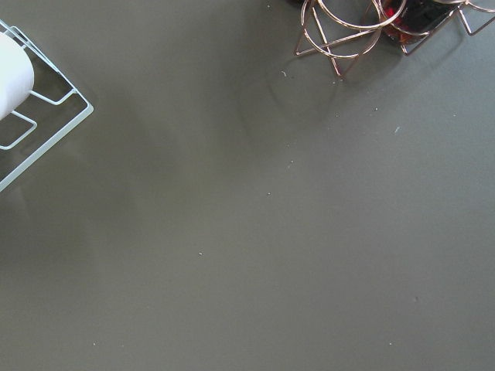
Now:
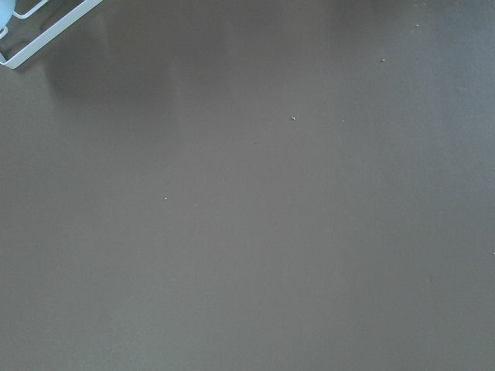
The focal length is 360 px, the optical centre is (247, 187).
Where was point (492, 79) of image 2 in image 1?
[359, 196]
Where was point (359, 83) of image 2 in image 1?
[251, 214]
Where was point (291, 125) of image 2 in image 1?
[199, 257]
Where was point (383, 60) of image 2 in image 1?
[268, 192]
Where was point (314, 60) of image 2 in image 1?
[211, 199]
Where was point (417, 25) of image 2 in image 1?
[292, 160]
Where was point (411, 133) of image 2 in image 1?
[300, 249]
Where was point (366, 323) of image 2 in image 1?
out of view
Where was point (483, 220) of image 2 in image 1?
[372, 315]
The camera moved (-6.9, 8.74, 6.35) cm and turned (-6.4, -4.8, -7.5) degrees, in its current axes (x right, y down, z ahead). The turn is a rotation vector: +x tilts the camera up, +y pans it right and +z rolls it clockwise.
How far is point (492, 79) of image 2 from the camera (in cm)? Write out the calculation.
In image 1: (359, 196)
Lens distortion: small
Corrected for the turn = (359, 196) rotated by (6.4, 4.8, 7.5) degrees = (394, 173)
Parallax in x = 394 - 492 = -98 px
Pixels from centre = 394 - 247 = 147 px
Depth = (focal length * move right - pixels from centre * move ahead) / parallax = (360 * (-6.9) - 147 * 6.35) / (-98) = (-2484 - 933.45) / (-98) = -3417.45 / (-98) = 34.9 cm
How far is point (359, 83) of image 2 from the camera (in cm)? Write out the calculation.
In image 1: (251, 214)
Lens distortion: small
Corrected for the turn = (251, 214) rotated by (6.4, 4.8, 7.5) degrees = (280, 176)
Parallax in y = 176 - 83 = 93 px
Pixels from centre = 176 - 187 = -11 px
Depth = (focal length * move down - pixels from centre * move ahead) / parallax = (360 * 8.74 - (-11) * 6.35) / 93 = (3146.4 - (-69.85)) / 93 = 3216.25 / 93 = 34.6 cm
